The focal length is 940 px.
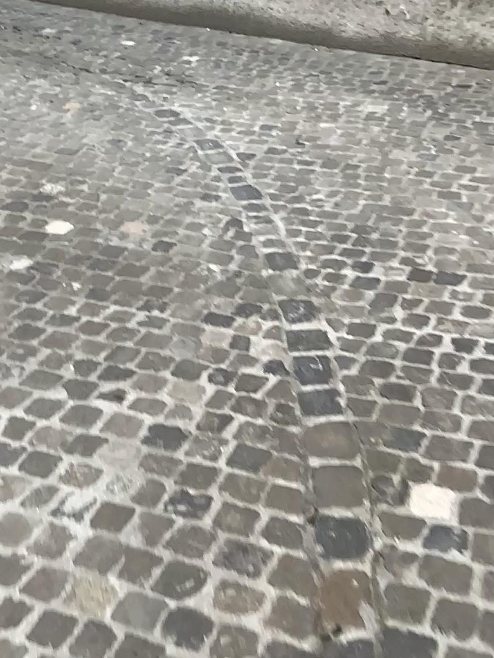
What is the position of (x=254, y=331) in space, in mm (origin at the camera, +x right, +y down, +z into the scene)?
(22, 8, 2808)

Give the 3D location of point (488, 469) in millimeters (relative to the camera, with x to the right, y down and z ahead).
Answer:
(557, 322, 2209)

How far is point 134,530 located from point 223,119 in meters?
2.97

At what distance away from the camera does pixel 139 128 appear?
176 inches

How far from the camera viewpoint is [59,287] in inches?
119

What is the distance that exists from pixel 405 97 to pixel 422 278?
7.10 ft

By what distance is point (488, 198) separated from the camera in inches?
146

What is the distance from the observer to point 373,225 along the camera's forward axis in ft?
11.4

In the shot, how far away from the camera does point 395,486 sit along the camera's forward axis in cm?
217

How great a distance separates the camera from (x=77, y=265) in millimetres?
3182

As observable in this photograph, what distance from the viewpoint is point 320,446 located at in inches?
90.9

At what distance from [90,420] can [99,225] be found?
4.11 feet

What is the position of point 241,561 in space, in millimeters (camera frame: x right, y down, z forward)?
(-13, 482, 1962)

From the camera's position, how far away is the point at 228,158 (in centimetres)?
412

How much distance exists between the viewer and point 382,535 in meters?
2.03
